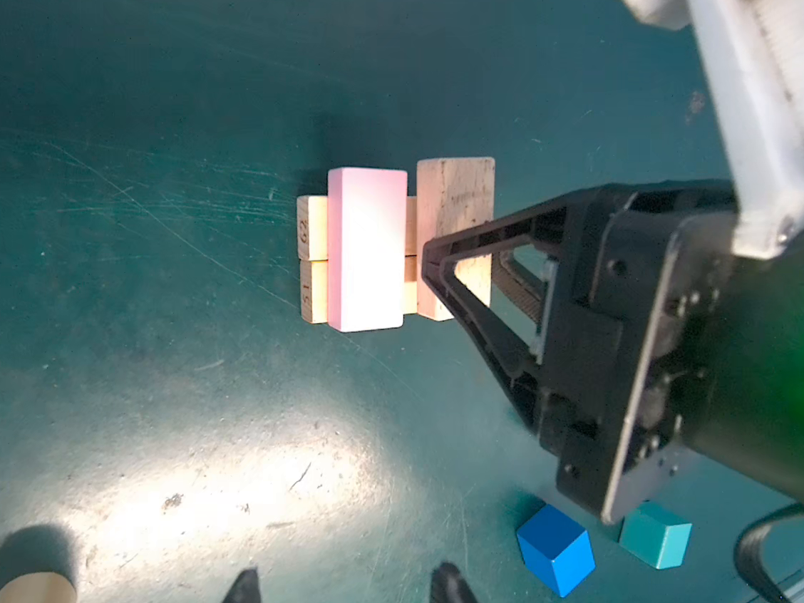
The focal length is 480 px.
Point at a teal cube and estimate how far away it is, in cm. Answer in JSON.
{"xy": [656, 532], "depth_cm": 32.9}
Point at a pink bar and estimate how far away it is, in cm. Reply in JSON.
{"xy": [366, 218], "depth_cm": 18.9}
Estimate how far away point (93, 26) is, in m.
0.165
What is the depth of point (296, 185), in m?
0.205
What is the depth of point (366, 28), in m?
0.206
